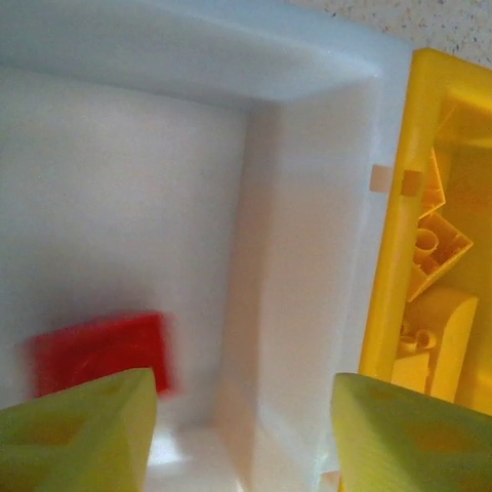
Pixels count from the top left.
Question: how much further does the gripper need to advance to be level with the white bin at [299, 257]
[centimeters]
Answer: 4.4 centimeters

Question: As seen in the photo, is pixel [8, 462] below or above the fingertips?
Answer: below

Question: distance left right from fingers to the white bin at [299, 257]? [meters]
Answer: 0.018 meters right

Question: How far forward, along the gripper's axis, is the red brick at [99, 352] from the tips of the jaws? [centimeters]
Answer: 3.6 centimeters

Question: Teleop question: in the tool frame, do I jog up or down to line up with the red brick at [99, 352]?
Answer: down

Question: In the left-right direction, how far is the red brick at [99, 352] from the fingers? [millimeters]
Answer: 49 millimeters left

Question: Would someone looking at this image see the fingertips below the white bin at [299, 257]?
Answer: yes

